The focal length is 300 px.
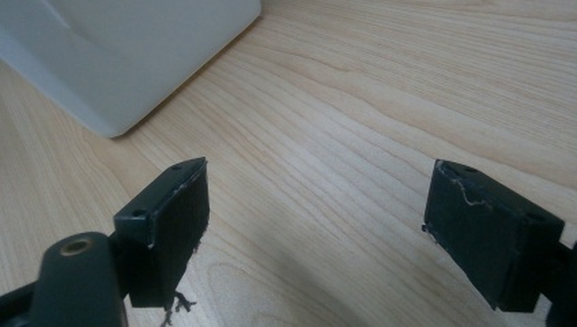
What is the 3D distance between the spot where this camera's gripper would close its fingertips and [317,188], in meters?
0.026

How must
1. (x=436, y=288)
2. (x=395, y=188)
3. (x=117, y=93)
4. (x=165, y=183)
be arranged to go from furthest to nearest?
(x=117, y=93)
(x=395, y=188)
(x=436, y=288)
(x=165, y=183)

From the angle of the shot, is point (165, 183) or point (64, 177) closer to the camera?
point (165, 183)

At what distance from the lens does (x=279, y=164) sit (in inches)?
5.93

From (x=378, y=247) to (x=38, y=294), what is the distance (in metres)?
0.103

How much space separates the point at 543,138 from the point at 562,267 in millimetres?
91

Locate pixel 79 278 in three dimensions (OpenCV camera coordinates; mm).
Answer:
(-37, 21, 52)

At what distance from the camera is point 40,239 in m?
0.159

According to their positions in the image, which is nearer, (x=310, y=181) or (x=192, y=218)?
(x=192, y=218)

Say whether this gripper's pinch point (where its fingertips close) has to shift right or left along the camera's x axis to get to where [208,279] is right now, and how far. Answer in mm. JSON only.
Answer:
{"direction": "left", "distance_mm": 42}

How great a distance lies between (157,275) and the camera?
0.066 metres

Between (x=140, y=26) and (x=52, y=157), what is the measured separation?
0.361 feet

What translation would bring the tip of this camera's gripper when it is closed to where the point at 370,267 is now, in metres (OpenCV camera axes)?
(0.023, 0.033, 0.000)

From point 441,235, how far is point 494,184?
0.069 feet

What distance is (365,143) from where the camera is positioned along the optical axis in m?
0.145

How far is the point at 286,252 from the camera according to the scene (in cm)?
12.3

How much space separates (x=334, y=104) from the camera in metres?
0.165

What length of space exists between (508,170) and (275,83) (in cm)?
13.0

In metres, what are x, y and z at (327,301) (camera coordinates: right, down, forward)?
(0.015, 0.051, 0.109)

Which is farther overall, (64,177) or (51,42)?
(64,177)

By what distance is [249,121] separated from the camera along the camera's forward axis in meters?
0.173

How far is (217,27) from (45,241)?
0.165 m

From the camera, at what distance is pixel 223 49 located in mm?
224

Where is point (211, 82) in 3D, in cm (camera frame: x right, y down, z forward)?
(-5.3, -5.6, 20.4)

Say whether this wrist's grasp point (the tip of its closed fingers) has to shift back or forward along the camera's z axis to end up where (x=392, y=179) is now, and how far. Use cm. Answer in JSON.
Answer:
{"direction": "forward", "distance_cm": 1.9}

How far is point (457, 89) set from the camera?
15.1 centimetres

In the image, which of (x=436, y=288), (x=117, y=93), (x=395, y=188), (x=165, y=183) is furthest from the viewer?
(x=117, y=93)
